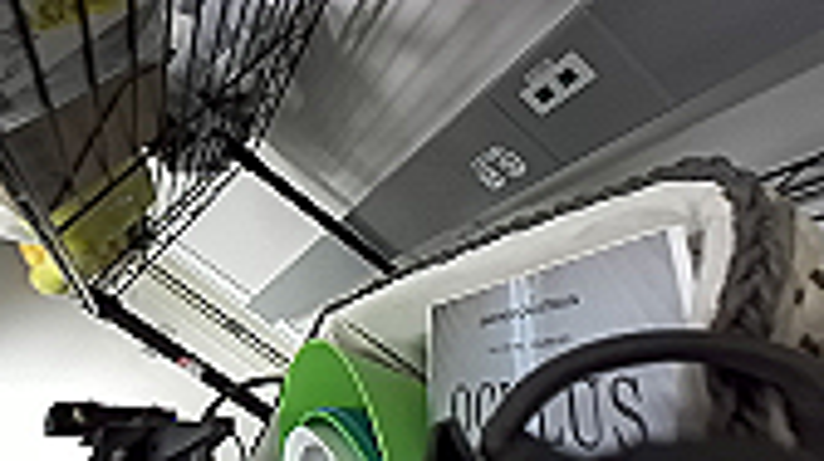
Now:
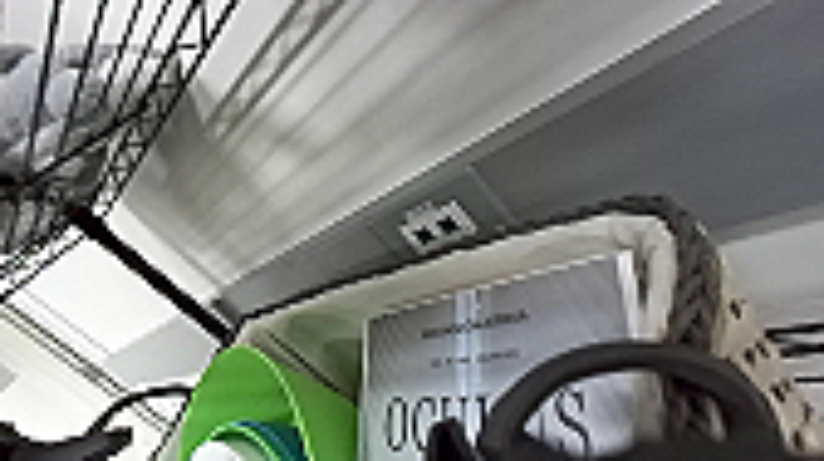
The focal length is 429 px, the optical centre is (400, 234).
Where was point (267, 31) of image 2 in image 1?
out of view
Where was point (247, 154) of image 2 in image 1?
[374, 62]
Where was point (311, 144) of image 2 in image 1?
[430, 39]
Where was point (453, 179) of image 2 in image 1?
[569, 27]
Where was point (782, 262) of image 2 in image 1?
out of view
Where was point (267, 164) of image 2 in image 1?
[391, 68]
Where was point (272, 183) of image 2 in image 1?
[395, 88]
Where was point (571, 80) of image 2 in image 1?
out of view
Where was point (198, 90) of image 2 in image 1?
[331, 10]
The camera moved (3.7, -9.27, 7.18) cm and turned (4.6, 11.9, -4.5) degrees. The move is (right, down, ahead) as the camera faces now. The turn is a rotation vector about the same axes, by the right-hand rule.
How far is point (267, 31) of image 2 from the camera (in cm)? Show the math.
Same point in image 1: out of view, so can't triangulate
Depth ≈ 36.2 cm
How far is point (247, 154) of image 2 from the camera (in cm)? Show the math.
Same point in image 1: (374, 62)
Lens distortion: small
With the camera's turn undone = (374, 62) rotated by (-4.6, -11.9, 4.5) degrees = (297, 91)
Disparity in y = 91 - 154 = -63 px
Pixels from centre = 91 - 234 = -143 px
Depth = (focal length · move down - pixels from centre · move ahead) / disparity = (429 · (-9.27) - (-143) · 7.18) / (-63) = (-3976.83 - (-1026.74)) / (-63) = -2950.09 / (-63) = 46.8 cm
